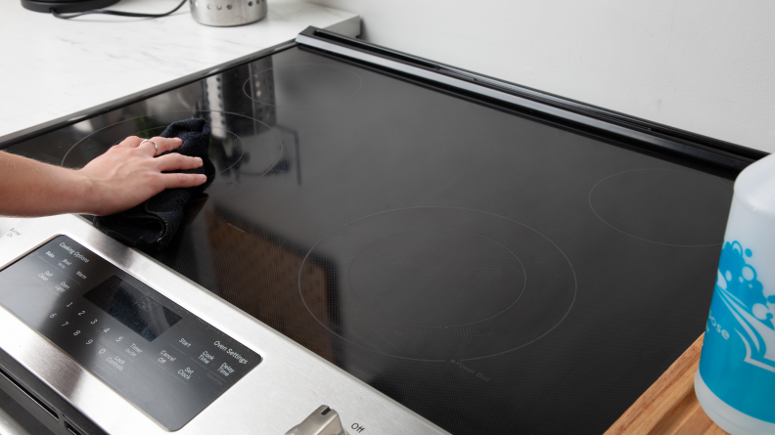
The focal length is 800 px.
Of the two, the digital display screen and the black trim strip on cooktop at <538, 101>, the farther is the black trim strip on cooktop.
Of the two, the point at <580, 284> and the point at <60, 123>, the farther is the point at <60, 123>.
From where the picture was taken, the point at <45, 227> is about 0.86 metres away.
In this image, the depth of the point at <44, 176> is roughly 0.83 metres.
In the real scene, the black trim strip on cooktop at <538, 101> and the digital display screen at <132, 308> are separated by 0.63 metres, point to point.
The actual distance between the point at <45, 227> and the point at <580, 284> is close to 0.57 metres.
